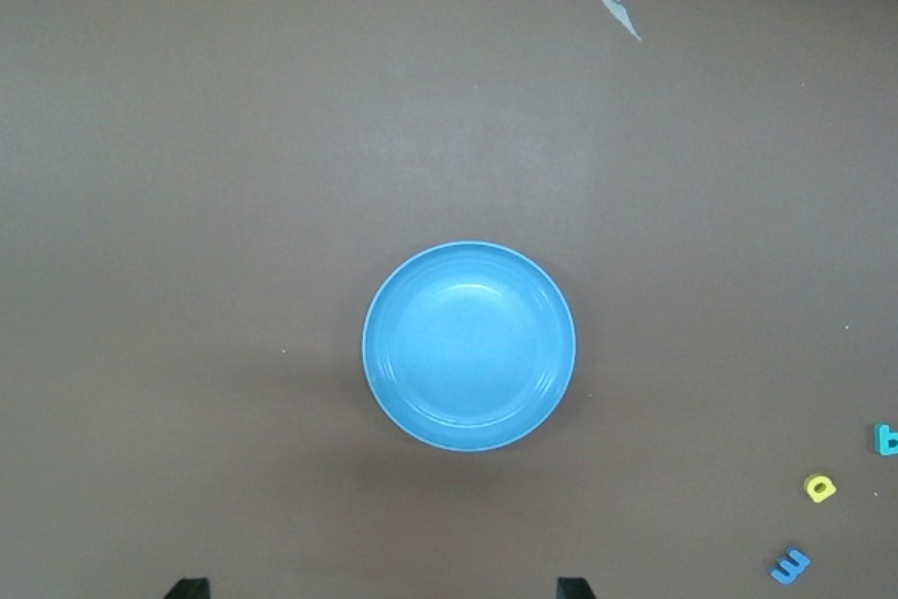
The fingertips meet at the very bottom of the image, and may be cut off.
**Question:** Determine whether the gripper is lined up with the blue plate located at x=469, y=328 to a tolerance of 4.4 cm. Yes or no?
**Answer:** No.

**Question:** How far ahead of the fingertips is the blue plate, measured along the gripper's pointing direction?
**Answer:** Close to 40.0 cm.

